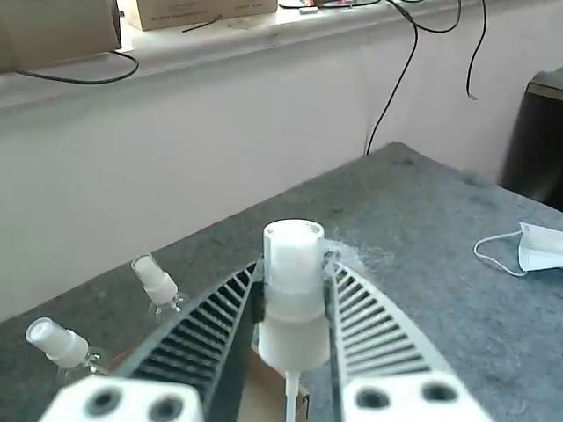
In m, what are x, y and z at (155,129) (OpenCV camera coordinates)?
(-0.147, -0.094, 0.465)

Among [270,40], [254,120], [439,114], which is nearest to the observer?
[270,40]

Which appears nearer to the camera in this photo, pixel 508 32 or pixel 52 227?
pixel 52 227

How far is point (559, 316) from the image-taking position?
42.9 centimetres

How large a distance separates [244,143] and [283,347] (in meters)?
0.447

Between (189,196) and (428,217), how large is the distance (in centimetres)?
34.5

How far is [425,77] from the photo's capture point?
753 mm

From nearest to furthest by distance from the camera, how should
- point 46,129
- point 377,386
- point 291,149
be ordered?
point 377,386
point 46,129
point 291,149

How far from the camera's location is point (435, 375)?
0.259 feet

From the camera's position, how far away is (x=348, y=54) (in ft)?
1.956

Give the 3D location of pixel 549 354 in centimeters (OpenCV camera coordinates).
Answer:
(26.7, 14.4, 39.4)

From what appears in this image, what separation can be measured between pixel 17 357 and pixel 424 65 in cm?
75.4

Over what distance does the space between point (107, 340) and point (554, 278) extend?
0.518m

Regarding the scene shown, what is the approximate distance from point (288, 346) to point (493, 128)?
3.644ft

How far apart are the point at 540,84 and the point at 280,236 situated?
1.185 meters

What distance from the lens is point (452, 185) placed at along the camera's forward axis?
25.60 inches

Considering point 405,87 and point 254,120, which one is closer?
point 254,120

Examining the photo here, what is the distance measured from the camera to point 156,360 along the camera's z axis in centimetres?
8.8

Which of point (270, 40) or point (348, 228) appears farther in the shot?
point (348, 228)

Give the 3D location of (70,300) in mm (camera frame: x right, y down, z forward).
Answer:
(-251, 108, 476)

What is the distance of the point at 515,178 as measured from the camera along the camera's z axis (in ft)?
4.299

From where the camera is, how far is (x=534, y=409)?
0.352m

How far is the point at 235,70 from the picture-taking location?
0.493 m
